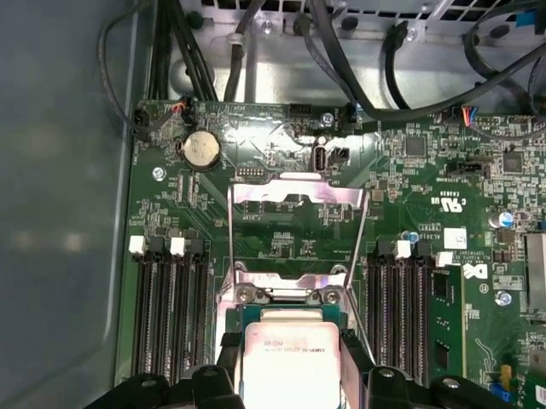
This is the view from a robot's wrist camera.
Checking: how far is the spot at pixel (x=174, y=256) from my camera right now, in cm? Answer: 17.8 cm.
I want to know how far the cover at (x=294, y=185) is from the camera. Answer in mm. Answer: 143 mm.
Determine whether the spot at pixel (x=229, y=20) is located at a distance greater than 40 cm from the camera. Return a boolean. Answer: False
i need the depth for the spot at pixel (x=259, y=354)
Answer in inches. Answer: 5.8 in.
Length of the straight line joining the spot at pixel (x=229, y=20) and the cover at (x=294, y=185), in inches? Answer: 5.4 in.
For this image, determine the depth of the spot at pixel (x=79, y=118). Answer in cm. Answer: 14.1 cm.
